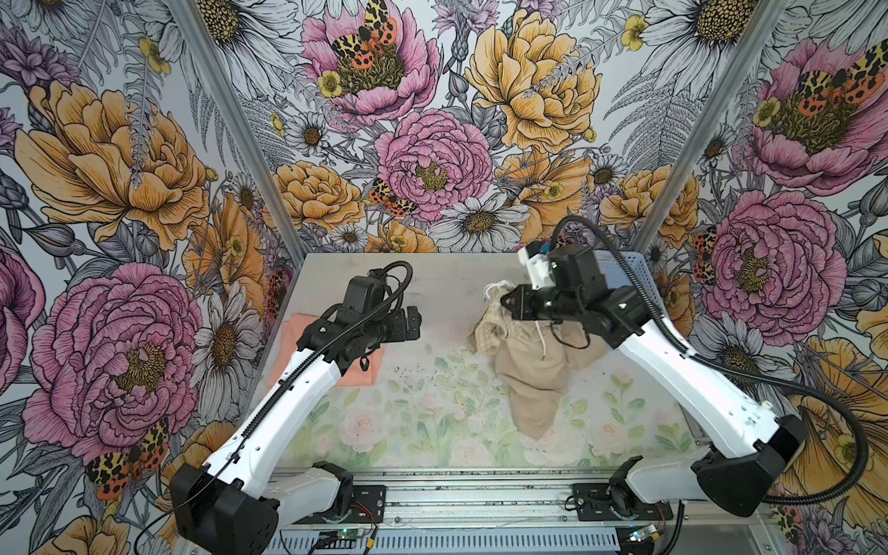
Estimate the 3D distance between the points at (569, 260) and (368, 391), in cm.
63.8
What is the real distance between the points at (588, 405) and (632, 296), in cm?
49.8
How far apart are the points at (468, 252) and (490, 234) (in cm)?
11.2
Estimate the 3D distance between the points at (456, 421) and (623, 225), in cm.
84.5
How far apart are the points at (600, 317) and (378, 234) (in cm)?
89.0
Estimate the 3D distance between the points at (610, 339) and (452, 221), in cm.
75.9
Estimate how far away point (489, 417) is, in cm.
88.0
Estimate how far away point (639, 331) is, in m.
0.469
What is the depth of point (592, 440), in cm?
84.6
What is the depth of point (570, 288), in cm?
54.8
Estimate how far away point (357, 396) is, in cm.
91.4
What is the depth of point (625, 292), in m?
0.507
